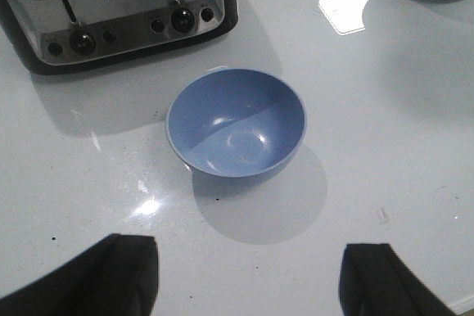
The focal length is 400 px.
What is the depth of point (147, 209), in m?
0.392
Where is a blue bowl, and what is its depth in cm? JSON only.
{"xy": [237, 123], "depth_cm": 43.8}
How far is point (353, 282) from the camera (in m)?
0.098
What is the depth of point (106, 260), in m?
0.097
